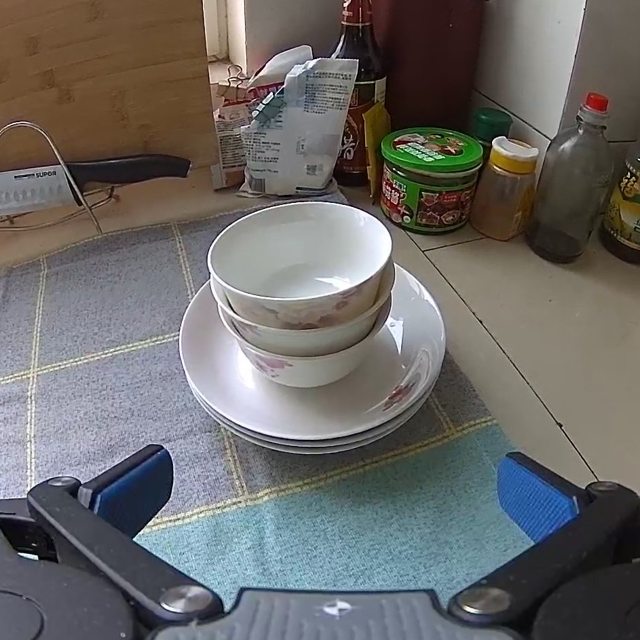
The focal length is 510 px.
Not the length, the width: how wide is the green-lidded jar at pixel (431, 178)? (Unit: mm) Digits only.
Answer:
95
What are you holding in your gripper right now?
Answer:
Your gripper is open and isn't holding anything.
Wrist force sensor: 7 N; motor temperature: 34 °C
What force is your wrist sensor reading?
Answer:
7 N
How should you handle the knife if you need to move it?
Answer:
Grip the handle, avoiding the blade
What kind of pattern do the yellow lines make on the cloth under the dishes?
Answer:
A plaid or grid pattern
